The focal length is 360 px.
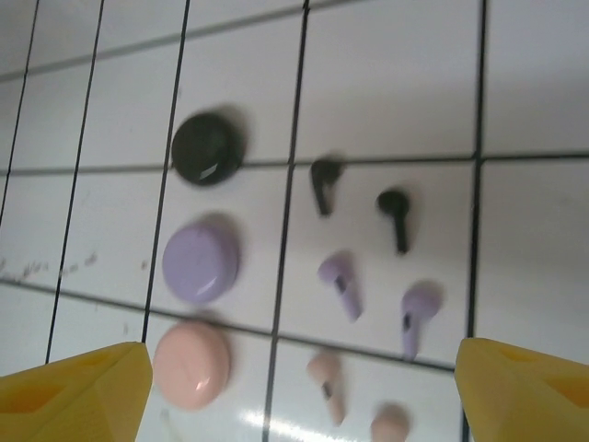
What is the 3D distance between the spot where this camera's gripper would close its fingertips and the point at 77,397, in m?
0.050

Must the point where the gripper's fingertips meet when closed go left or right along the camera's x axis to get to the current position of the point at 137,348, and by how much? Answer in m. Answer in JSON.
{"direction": "left", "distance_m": 0.040}

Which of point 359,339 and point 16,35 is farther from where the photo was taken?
point 16,35

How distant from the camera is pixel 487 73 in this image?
0.177 m

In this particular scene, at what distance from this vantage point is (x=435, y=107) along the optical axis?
185 millimetres

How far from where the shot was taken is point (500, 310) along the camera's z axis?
0.162 meters

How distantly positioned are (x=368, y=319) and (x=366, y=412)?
0.046m

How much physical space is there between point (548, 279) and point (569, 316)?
0.016m

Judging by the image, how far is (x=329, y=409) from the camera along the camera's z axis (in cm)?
18.9

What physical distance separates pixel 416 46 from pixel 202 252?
164 mm

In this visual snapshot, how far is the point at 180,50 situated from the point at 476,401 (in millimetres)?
281

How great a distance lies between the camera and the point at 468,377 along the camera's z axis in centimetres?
8.7

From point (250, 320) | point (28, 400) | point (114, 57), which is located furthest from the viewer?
point (114, 57)

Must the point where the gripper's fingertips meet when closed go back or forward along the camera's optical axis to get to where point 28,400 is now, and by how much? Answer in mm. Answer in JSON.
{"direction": "back", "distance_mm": 23}

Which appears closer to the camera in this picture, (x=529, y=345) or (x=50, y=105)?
(x=529, y=345)

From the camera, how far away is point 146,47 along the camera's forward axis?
0.930ft

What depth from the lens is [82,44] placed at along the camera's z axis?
320 mm

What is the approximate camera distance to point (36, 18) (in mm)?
357

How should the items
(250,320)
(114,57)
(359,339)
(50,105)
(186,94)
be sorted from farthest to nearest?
(50,105) → (114,57) → (186,94) → (250,320) → (359,339)

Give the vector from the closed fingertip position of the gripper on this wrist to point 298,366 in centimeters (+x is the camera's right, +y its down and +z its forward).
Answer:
(0.0, 4.3, 10.5)

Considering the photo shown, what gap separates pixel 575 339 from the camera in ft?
0.490

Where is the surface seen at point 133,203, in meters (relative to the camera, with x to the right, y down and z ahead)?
(-0.118, -0.016, 0.267)

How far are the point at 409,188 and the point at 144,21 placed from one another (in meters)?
0.253

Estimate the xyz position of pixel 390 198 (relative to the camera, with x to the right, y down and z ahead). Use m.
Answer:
(0.048, -0.013, 0.181)

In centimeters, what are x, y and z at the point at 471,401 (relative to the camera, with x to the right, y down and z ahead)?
(4.2, 4.2, 8.5)

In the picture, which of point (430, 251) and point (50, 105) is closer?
point (430, 251)

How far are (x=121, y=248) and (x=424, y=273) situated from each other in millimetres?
212
